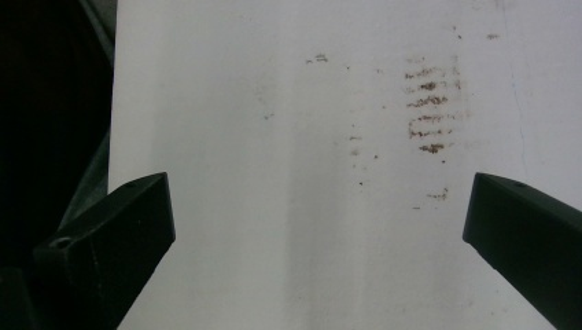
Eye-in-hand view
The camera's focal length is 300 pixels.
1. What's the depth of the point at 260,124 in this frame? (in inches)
9 in
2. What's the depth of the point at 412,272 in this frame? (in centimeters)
20 cm
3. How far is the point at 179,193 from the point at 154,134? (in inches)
2 in
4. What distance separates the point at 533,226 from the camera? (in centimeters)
7 cm
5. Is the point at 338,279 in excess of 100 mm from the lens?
yes
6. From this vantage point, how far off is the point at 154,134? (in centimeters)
22 cm
